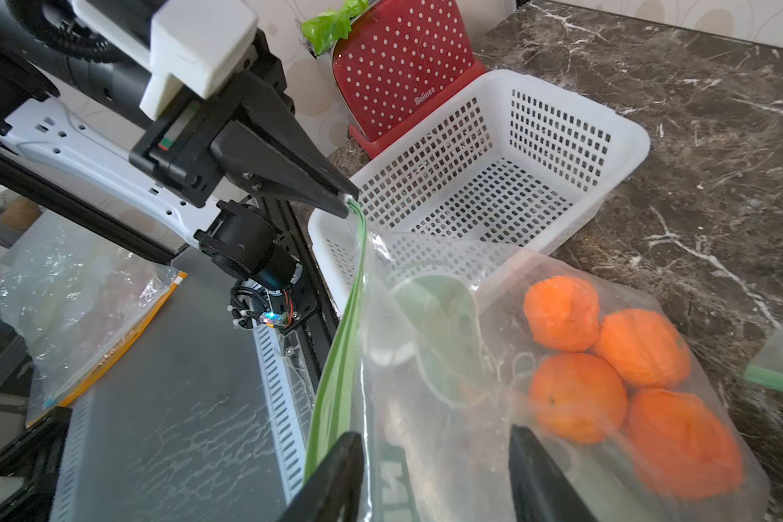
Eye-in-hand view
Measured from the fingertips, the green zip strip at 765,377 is 29cm away.
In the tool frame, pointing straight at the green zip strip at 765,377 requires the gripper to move down.
